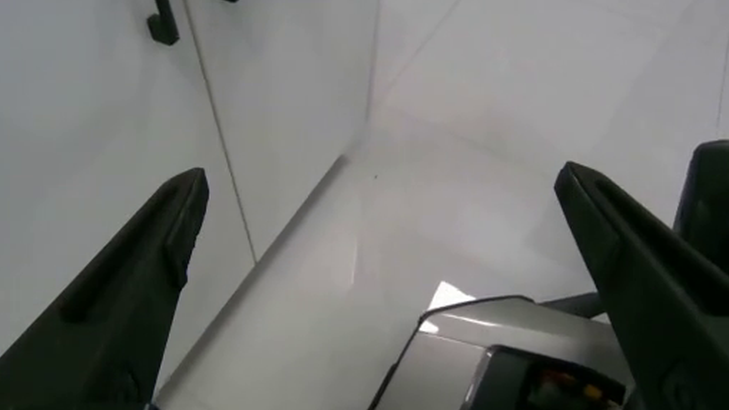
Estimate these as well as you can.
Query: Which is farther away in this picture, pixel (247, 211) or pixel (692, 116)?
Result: Pixel (692, 116).
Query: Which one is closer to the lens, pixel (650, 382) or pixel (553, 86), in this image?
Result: Pixel (650, 382).
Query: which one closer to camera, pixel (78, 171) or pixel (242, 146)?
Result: Pixel (78, 171).
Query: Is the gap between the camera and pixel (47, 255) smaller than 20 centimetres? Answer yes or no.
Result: No.
